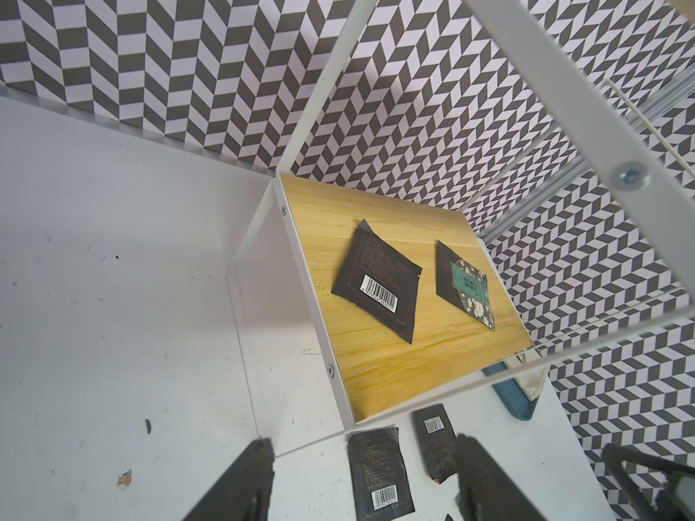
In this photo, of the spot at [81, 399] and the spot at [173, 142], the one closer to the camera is the spot at [81, 399].
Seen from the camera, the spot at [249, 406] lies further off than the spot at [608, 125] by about 208 millimetres.
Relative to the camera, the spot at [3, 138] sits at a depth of 304 millimetres.
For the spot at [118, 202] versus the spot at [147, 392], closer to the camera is the spot at [147, 392].
